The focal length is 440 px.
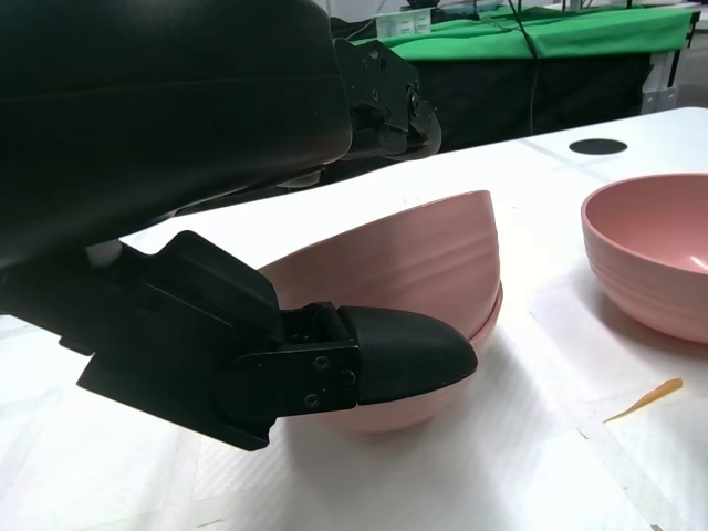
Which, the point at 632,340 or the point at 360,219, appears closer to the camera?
the point at 632,340

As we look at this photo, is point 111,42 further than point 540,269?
No

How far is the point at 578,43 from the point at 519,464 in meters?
0.877

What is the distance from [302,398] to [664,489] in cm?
15.3

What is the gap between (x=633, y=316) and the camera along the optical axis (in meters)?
0.233

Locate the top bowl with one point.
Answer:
(409, 260)

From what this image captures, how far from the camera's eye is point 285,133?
0.076 m

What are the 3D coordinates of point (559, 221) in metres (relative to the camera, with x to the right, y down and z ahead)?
(0.165, -0.036, 0.362)

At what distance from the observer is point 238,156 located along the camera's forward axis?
0.233ft

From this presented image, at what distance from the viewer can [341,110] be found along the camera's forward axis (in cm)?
8.6

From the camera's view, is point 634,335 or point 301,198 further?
point 301,198

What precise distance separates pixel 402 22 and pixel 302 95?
3.095 ft

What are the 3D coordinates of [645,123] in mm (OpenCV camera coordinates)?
(369, -184, 561)

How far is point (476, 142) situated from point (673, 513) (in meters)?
0.794

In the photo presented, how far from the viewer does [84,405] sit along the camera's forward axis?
24.7cm

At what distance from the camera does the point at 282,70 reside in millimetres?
74

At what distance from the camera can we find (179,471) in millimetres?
201

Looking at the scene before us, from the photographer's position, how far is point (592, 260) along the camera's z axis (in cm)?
24.0
